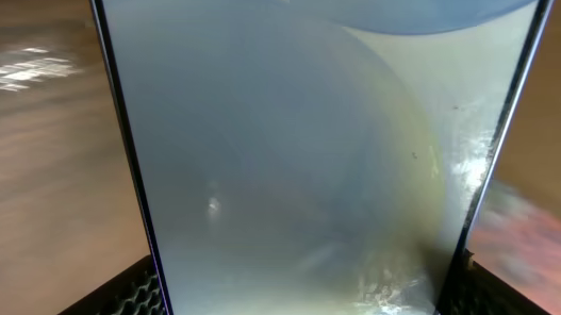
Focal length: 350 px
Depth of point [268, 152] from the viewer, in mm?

Maybe 72 millimetres.

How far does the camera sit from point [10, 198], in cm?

Close to 14.9 centimetres.

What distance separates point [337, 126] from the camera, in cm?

6.9 centimetres.

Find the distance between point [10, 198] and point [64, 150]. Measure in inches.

Roughly 1.2 inches.

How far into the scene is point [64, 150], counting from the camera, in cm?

15.1 centimetres, roughly.

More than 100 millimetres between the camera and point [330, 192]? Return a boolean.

false

